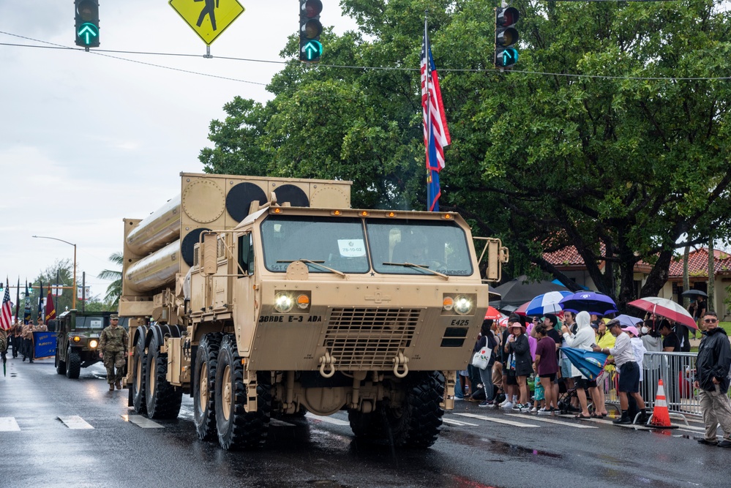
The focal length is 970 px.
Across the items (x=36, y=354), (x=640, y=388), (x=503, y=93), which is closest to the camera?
(x=640, y=388)

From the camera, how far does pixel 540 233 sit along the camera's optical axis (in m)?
30.7

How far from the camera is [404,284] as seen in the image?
10578 millimetres

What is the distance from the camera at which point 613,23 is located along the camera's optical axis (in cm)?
2541

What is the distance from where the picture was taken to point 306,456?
11117 mm

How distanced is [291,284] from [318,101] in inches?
739

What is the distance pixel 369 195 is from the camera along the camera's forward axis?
30.7 metres

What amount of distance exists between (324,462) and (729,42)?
17.2 meters

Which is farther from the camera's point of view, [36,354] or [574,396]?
[36,354]

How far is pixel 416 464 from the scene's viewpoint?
10.6 m

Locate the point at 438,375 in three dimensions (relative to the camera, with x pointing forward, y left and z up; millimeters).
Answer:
(11633, -882, -1588)

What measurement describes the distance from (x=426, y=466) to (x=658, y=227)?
17.0m

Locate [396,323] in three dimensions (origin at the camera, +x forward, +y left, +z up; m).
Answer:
(10.70, -0.35, -0.88)

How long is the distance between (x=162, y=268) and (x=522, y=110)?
41.8 ft

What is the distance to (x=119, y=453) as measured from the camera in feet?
36.8

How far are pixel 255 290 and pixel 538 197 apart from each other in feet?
60.4

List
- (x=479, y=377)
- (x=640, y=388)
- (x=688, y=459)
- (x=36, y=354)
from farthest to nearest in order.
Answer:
(x=36, y=354) → (x=479, y=377) → (x=640, y=388) → (x=688, y=459)

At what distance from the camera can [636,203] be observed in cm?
2805

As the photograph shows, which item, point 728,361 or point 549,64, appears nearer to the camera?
point 728,361

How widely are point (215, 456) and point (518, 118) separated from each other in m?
16.4

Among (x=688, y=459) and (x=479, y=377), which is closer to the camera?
(x=688, y=459)

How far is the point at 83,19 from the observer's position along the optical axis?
1329 cm

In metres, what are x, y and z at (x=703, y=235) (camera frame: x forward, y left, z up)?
(27.08, -9.49, 0.23)
